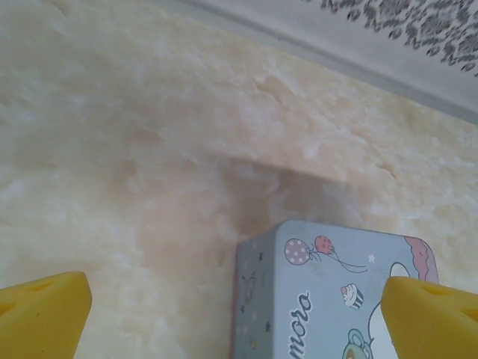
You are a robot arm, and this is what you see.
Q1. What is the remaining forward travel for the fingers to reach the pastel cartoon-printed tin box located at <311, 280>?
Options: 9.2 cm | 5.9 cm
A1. 5.9 cm

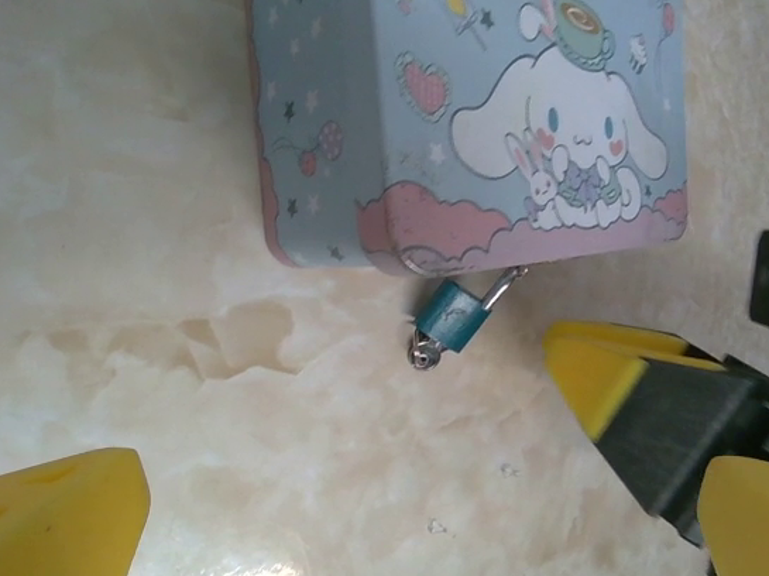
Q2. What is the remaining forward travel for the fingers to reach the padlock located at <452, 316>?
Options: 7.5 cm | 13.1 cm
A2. 13.1 cm

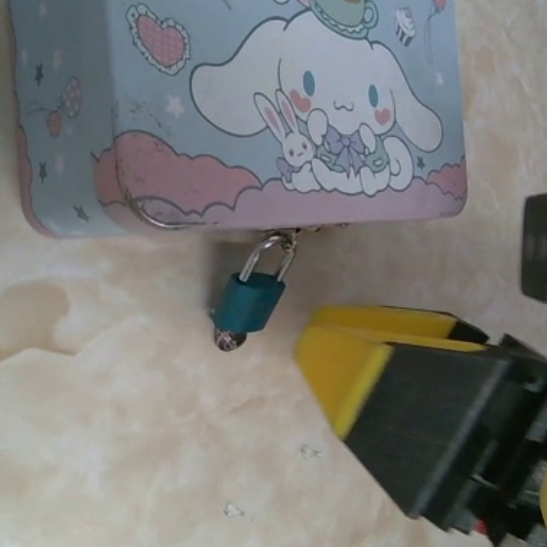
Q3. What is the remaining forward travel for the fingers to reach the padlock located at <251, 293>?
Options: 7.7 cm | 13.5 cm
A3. 13.5 cm

